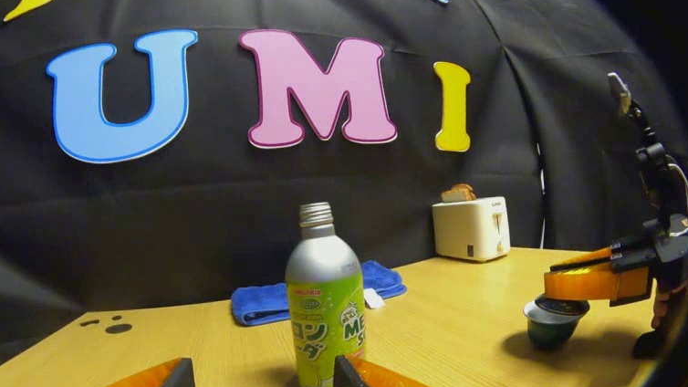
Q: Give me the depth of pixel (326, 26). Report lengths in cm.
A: 57.7 centimeters
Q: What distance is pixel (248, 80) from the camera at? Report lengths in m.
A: 0.506 meters
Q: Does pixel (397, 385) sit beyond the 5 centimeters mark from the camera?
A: Yes
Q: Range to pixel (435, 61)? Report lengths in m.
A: 0.749 meters
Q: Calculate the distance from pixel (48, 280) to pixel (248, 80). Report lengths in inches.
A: 24.1 inches
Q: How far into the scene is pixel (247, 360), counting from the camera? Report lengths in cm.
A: 27.1 centimeters
